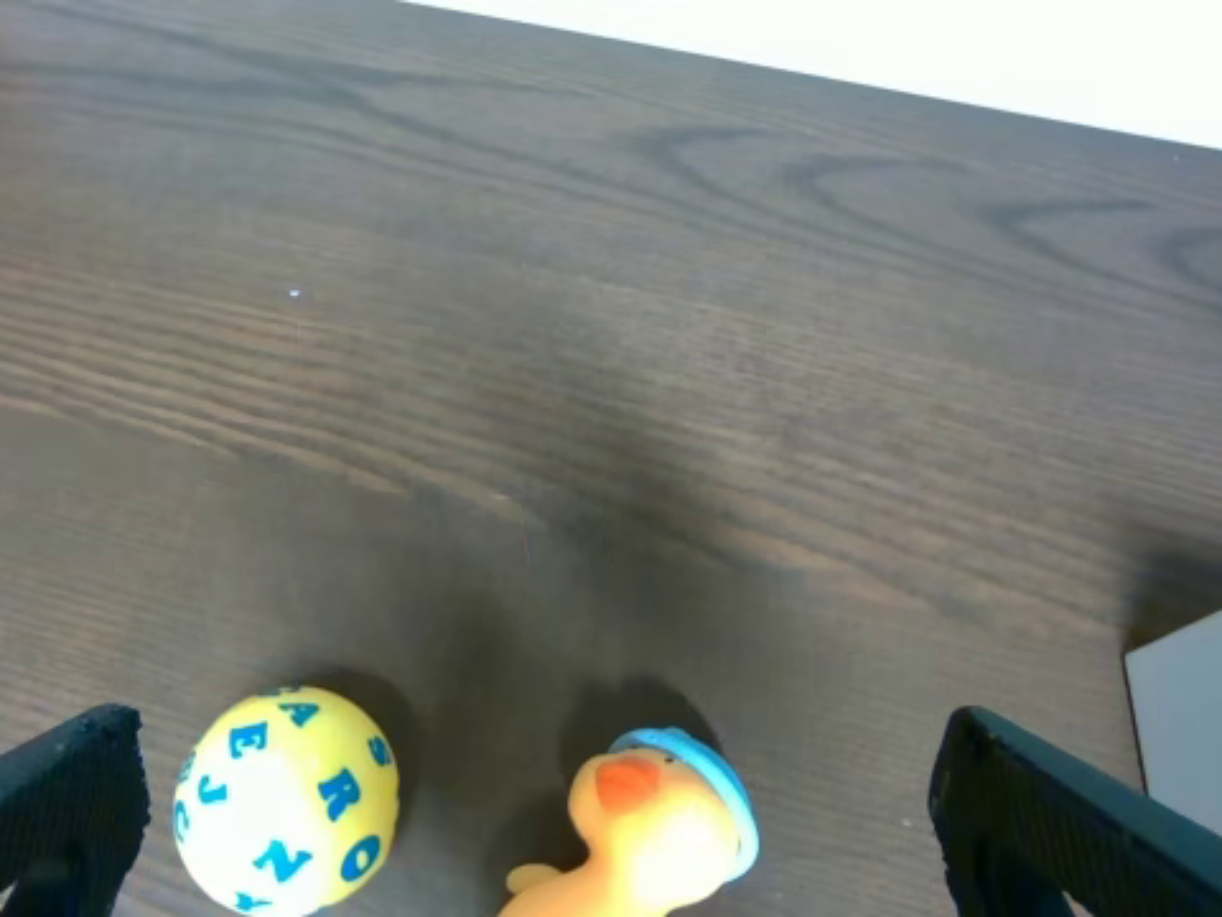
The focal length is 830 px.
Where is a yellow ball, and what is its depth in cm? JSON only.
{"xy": [286, 780], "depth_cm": 22.9}
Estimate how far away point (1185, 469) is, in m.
0.375
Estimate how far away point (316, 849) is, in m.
0.226
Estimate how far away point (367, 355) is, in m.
0.386
